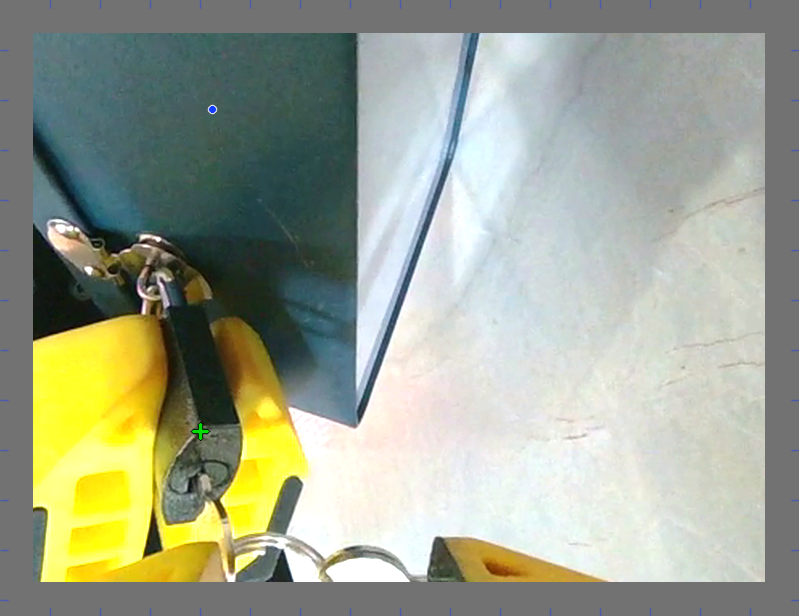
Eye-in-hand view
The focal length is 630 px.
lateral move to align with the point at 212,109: 0.017 meters left
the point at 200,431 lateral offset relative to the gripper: 0.020 meters left
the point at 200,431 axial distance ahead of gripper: 0.018 meters
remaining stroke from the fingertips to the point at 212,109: 0.027 meters
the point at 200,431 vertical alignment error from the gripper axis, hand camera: 0.013 meters up
